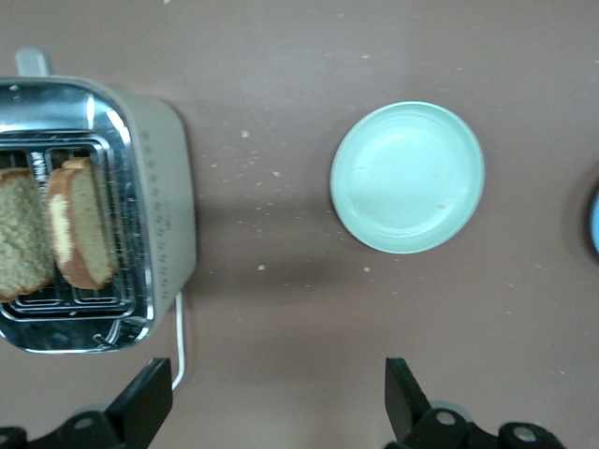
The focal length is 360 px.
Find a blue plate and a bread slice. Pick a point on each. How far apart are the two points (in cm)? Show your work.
Blue plate: at (408, 168), depth: about 48.6 cm
Bread slice: at (25, 250), depth: about 31.2 cm
Offset across the image: about 39.5 cm
Depth offset = 48.6 - 31.2 = 17.4 cm
Total distance = sqrt(offset across the image^2 + depth offset^2) = sqrt(39.5^2 + 17.4^2) = 43.2 cm
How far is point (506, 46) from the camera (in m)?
0.456
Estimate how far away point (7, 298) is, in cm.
29.6
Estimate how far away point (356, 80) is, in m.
0.460
